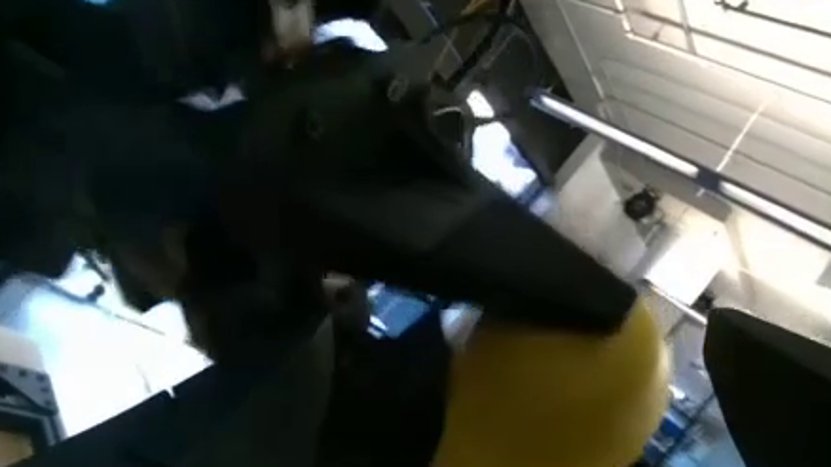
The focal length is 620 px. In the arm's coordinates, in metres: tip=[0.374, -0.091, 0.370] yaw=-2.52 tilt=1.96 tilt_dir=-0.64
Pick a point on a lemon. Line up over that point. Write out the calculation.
Lemon: at (549, 397)
Where the gripper would land: (532, 329)
Error right in the image ≈ 0.009 m
Error up in the image ≈ -0.001 m
Image right, in the arm's axes = (cos(yaw), sin(yaw)) = (cos(-2.52), sin(-2.52)) = (-0.813, -0.582)
Image up, in the arm's axes = (-sin(yaw), cos(yaw)) = (0.582, -0.813)
Move = error right × image right + error up × image up = 0.009 × (-0.813, -0.582) + (-0.001) × (0.582, -0.813) = (-0.008, -0.004) m
New position = tip + move = (0.374, -0.091) + (-0.008, -0.004) = (0.366, -0.095) m
Distance to move = √((-0.008)² + (-0.004)²) = 0.009 m
Lined up before moving (within 0.02 m)? 0.009 < 0.02, so yes
